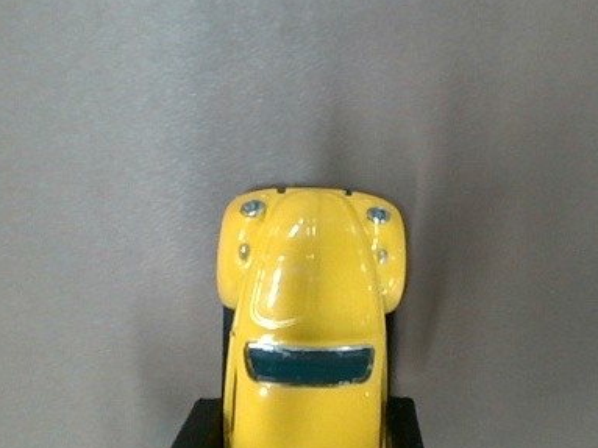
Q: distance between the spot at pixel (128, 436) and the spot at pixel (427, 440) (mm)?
About 84 mm apart.

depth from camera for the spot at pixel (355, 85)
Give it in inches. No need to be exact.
Maybe 6 in.

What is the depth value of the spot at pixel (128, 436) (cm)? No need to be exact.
That's 17 cm.

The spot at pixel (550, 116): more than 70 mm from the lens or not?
yep

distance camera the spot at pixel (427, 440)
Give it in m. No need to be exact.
Depth: 0.17 m.

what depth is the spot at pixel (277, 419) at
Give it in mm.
It's about 134 mm away.

